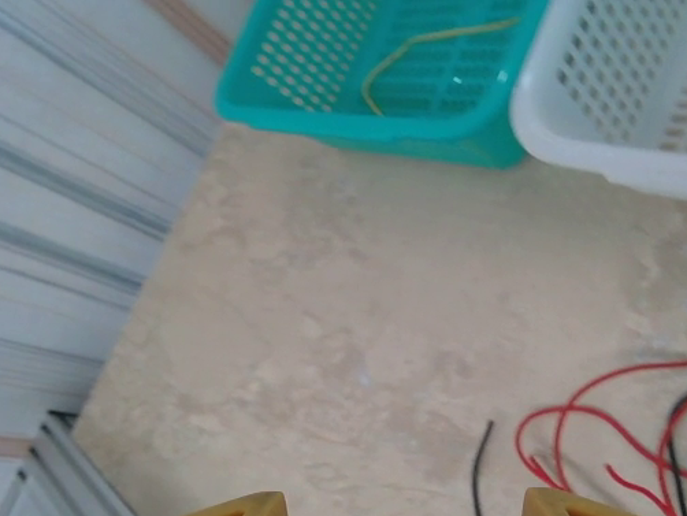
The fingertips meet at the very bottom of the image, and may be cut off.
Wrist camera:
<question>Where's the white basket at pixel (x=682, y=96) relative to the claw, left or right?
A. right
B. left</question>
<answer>A.</answer>
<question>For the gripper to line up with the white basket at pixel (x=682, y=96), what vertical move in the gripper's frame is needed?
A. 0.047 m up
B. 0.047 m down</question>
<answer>A.</answer>
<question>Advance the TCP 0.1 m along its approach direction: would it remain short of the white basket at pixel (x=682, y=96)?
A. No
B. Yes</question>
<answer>B.</answer>
